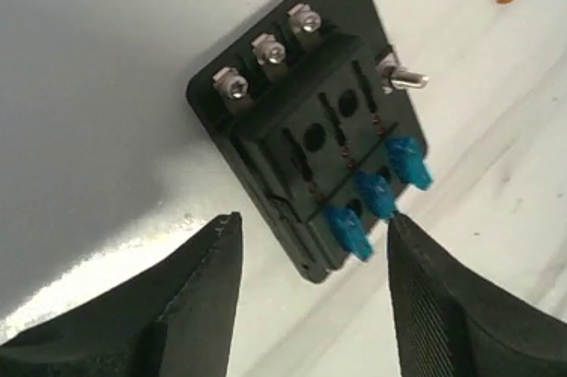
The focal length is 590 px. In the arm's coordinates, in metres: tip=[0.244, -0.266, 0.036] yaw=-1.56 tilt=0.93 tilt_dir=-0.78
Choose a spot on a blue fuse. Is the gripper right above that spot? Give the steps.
Blue fuse: pixel (406, 155)
Spot straight below the gripper: (222, 191)
Error right in the picture ≈ 0.050 m
Error up in the picture ≈ 0.006 m
Picture right, in the arm's axes = (cos(yaw), sin(yaw)) = (cos(-1.56), sin(-1.56)) = (0.011, -1.000)
Picture up, in the arm's axes = (-sin(yaw), cos(yaw)) = (1.000, 0.011)
Move = error right × picture right + error up × picture up = 0.050 × (0.011, -1.000) + 0.006 × (1.000, 0.011) = (0.007, -0.050) m
New position = tip + move = (0.244, -0.266) + (0.007, -0.050) = (0.251, -0.316) m
Length of the move = √(0.007² + (-0.050)²) = 0.050 m
Lined up (within 0.02 m)? 0.050 ≥ 0.02, so no
